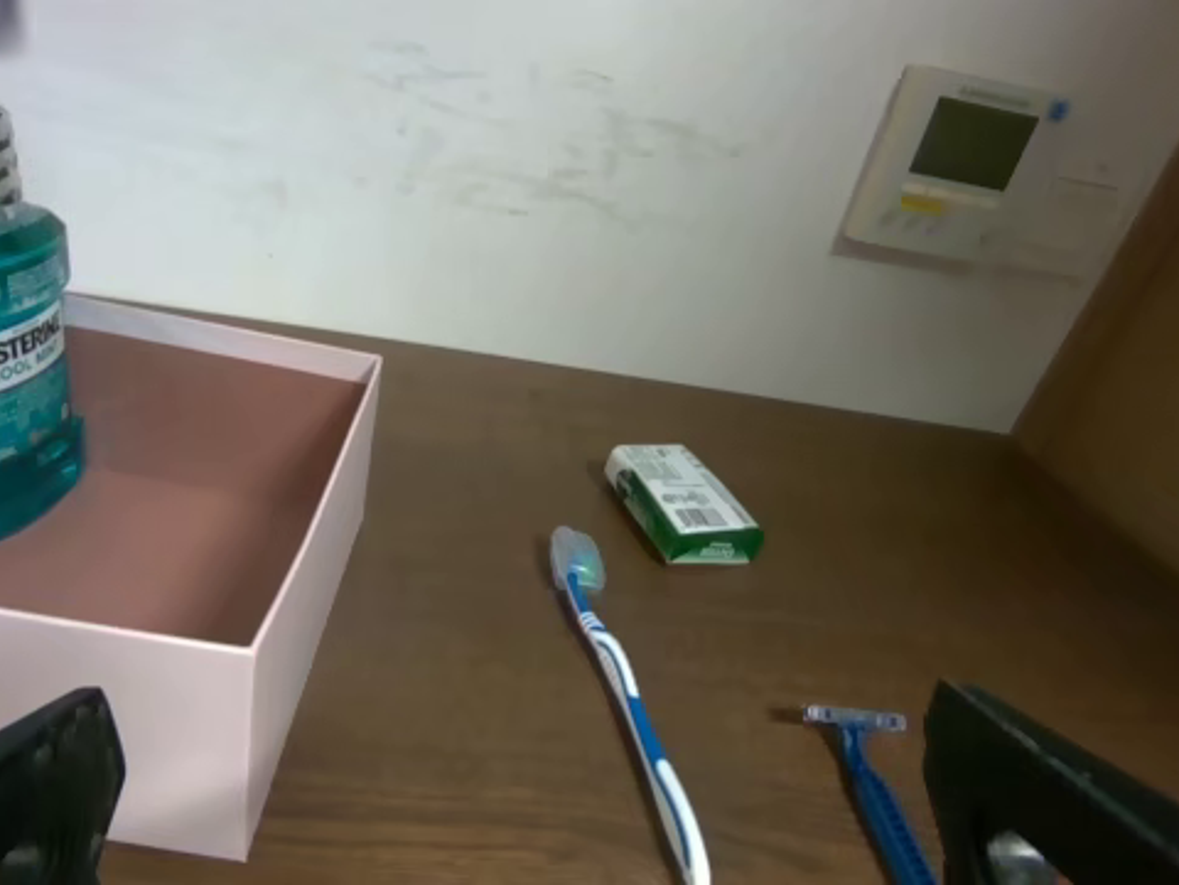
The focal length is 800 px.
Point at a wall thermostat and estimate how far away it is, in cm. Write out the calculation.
Position in the image: (959, 173)
Edges: (938, 253), (976, 78)
Size in pixels = √((976 - 938)² + (253 - 78)²) = 179 px
Actual size ≈ 12.5 cm
Depth = focal length × actual size / size in pixels = 800 × 12.5 / 179 = 55.9 cm
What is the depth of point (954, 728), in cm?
8.8
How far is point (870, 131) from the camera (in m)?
0.571
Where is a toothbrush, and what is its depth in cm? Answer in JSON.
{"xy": [575, 556], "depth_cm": 39.6}
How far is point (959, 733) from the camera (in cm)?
8.7
